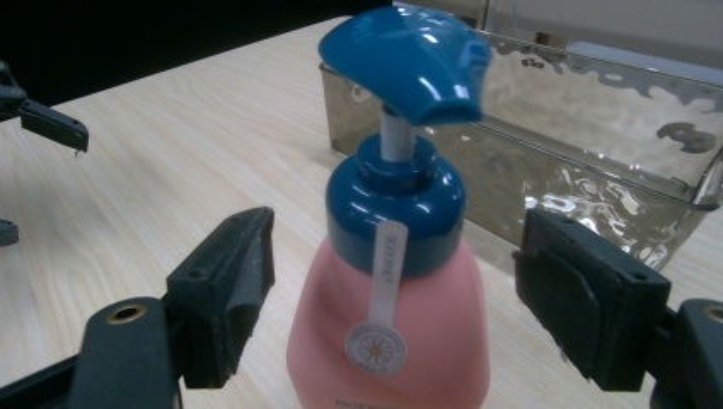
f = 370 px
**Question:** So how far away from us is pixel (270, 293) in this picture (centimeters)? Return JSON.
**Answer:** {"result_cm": 22.7}

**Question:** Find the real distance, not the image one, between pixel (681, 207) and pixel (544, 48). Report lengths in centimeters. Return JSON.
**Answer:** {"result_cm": 20.1}

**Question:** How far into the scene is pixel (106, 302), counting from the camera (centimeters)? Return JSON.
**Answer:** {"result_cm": 22.7}

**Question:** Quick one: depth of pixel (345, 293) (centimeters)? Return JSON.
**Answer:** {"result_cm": 10.3}

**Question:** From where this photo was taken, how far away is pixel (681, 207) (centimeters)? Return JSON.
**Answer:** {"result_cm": 16.3}

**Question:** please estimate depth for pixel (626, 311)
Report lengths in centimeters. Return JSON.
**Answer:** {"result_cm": 6.5}

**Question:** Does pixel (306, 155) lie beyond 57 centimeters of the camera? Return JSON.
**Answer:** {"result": false}

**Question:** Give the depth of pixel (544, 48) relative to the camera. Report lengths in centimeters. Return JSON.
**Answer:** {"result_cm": 31.3}

